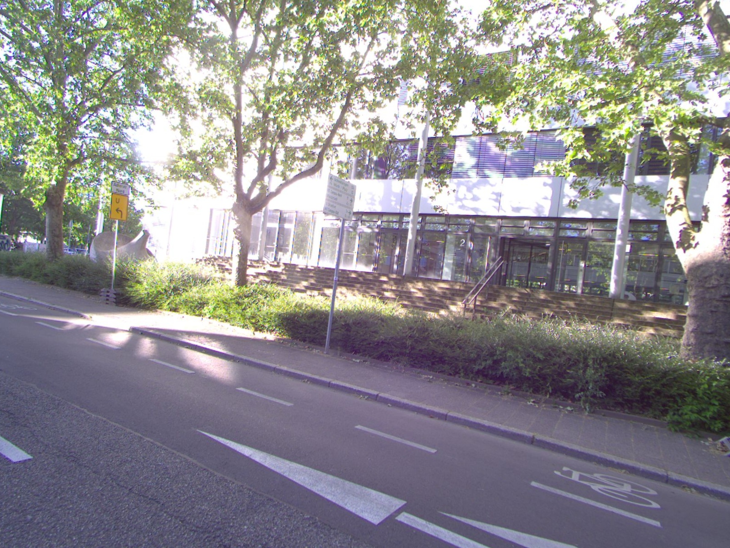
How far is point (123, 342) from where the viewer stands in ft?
27.6

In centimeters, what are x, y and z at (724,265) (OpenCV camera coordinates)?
(541, -13, 701)

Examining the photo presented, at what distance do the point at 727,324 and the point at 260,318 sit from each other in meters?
8.83

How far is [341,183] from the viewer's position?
30.3 ft

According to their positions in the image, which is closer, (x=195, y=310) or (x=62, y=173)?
(x=195, y=310)

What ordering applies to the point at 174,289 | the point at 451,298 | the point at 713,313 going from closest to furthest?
the point at 713,313 → the point at 174,289 → the point at 451,298

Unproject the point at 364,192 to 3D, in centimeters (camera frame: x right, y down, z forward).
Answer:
(-3, -423, 2458)

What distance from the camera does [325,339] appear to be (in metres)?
9.79

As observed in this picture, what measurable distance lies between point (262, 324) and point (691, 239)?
8568 mm

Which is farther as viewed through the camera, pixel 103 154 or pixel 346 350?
pixel 103 154

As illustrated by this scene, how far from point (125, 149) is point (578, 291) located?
64.6 ft

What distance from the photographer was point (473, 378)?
8156 millimetres

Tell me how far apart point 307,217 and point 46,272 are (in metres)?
18.7

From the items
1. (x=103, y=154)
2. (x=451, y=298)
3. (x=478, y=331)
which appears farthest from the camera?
(x=103, y=154)

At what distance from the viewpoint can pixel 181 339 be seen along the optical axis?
362 inches

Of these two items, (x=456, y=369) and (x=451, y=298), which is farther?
(x=451, y=298)

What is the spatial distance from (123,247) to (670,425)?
17435 millimetres

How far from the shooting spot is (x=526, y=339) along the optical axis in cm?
799

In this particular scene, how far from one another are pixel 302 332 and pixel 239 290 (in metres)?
2.62

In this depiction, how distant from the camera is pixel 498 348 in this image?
7922 millimetres

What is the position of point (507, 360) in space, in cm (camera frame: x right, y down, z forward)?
(244, 145, 783)

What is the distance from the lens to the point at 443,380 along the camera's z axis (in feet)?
27.2

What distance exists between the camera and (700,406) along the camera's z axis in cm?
648
